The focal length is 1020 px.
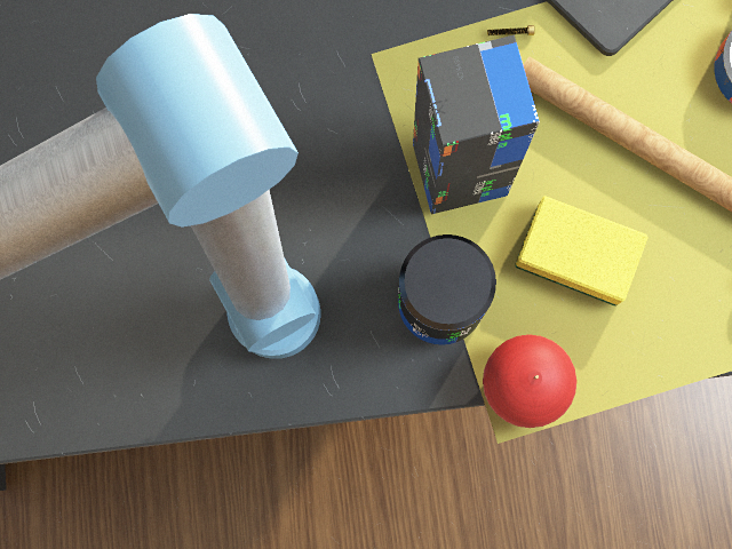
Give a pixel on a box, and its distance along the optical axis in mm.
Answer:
(471, 122), 703 mm

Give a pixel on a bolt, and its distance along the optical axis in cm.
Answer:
(510,31), 92.1 cm

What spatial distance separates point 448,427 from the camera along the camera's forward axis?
172.7cm

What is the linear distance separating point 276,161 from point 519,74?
0.343 m

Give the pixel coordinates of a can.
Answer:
[445,288]

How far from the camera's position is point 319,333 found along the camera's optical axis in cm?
88.5

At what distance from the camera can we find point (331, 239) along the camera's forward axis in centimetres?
89.9

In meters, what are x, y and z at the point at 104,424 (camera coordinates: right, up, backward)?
(-0.223, -0.128, -0.875)

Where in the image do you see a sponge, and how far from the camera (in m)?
(581, 251), 0.860 m

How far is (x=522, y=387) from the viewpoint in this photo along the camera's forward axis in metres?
0.803

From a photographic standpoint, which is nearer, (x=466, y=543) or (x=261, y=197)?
(x=261, y=197)

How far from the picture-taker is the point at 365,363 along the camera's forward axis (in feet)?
2.884

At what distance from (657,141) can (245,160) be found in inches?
22.69

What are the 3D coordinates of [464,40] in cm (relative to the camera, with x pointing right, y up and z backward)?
(9.0, 21.2, -92.7)

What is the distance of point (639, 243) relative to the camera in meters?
0.859

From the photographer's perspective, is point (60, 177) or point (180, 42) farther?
point (60, 177)

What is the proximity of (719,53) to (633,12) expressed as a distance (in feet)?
0.276

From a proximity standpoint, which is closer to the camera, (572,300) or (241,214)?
(241,214)

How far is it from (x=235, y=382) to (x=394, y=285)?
0.526 ft

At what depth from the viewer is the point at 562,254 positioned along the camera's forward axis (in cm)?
85.9

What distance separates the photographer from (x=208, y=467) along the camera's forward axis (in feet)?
5.659
